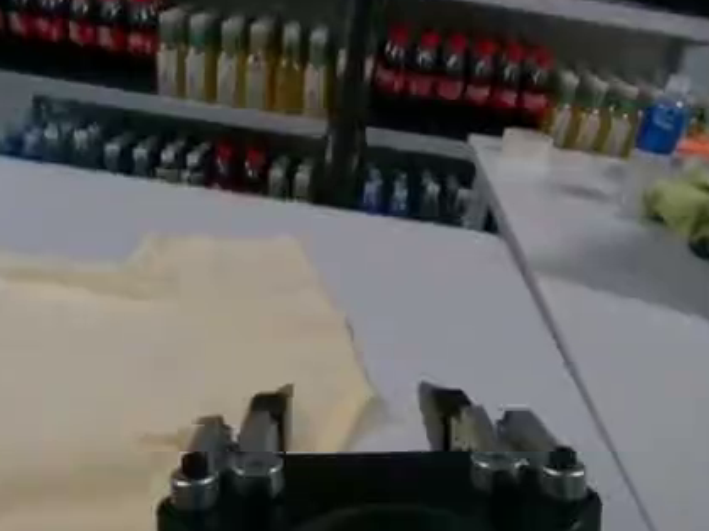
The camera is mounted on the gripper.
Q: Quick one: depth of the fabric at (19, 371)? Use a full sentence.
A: From where the picture was taken, the fabric at (19, 371) is about 36.9 centimetres away.
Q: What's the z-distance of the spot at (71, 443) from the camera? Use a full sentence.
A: The distance between the lens and the spot at (71, 443) is 32.2 centimetres.
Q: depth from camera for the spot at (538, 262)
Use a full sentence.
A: The spot at (538, 262) sits 67.4 centimetres from the camera.
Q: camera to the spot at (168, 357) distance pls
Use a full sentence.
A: The range from the camera to the spot at (168, 357) is 40.6 centimetres.
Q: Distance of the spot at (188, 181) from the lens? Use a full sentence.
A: Relative to the camera, the spot at (188, 181) sits at a depth of 146.7 centimetres.
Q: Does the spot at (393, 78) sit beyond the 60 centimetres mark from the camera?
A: yes
